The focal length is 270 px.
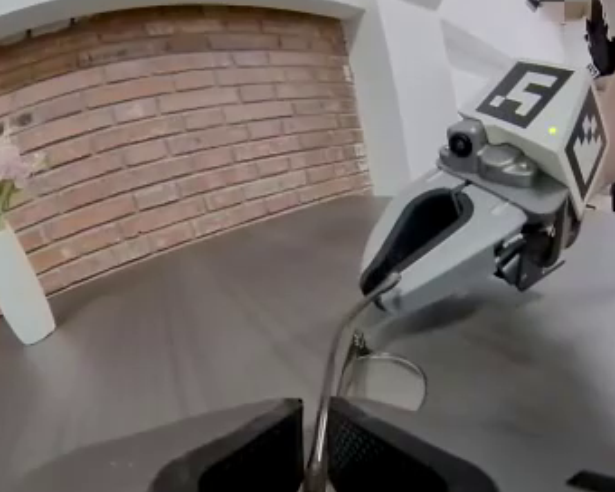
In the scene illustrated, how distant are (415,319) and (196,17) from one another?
3.207 feet

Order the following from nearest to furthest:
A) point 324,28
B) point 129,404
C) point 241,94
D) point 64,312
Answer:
point 129,404 < point 64,312 < point 241,94 < point 324,28

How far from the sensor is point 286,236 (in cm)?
58.4

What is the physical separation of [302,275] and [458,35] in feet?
5.38

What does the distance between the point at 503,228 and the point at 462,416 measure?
10.8cm

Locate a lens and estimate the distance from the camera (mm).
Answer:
(389, 378), 162 mm

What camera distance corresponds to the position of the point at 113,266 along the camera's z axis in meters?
0.65

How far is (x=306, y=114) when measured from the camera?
2.997 feet

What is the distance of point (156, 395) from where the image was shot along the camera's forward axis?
183 mm

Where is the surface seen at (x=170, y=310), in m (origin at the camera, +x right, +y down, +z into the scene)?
(-0.179, 0.083, 0.330)

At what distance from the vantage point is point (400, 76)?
33.93 inches

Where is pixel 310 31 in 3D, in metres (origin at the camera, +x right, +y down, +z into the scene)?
(0.005, -0.795, 0.867)

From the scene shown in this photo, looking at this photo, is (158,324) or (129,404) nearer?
(129,404)

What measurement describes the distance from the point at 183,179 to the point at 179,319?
21.48 inches

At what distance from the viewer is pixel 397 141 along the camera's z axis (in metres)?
0.94

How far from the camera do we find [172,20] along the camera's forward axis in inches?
24.76

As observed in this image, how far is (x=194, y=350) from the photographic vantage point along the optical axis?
0.770ft

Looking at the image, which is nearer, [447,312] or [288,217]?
[447,312]

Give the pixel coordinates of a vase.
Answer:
(15,281)
